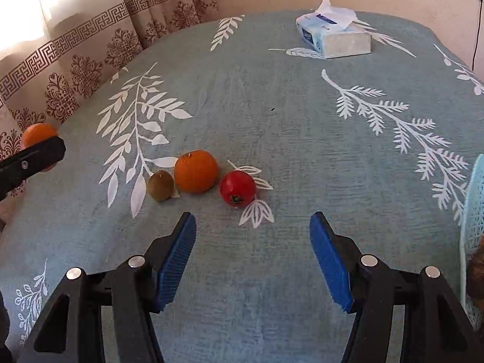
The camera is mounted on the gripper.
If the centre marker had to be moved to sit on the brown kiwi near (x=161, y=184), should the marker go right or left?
Left
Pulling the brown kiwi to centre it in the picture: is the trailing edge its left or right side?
Left
